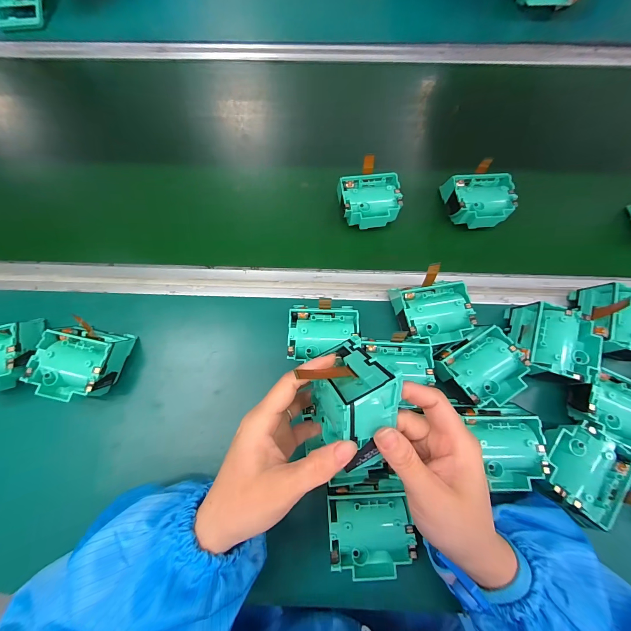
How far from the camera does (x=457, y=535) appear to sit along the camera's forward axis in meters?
0.178

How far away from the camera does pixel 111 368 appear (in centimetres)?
31.4

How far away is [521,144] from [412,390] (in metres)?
0.611

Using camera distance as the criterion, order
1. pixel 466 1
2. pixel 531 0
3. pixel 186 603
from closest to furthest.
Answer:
pixel 186 603
pixel 531 0
pixel 466 1

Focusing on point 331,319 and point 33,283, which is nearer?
point 331,319

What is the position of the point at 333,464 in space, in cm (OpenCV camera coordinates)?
(1.1, 8.9, 17.6)

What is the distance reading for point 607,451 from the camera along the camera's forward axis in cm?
27.2

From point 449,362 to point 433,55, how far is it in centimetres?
55.1

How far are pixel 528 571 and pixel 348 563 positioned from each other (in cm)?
13.4

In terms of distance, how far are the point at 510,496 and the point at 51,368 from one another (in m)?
0.477

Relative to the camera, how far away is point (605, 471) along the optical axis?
27.1cm

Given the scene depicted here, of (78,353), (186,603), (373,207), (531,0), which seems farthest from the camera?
(531,0)

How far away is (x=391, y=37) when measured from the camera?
74.5 cm

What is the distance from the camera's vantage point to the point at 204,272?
1.233ft

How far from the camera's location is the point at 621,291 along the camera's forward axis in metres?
0.322

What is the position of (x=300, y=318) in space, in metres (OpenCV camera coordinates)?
(-0.017, 0.003, 0.322)

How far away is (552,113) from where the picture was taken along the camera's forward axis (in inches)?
20.67

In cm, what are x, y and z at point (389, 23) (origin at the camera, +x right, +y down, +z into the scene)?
(18.1, -71.7, 73.0)

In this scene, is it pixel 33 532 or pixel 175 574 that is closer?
pixel 175 574

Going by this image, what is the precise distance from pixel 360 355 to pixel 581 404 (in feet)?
0.812

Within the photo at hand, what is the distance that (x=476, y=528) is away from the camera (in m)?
0.182

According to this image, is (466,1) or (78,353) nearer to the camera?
(78,353)

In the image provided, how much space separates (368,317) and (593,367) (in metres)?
0.225
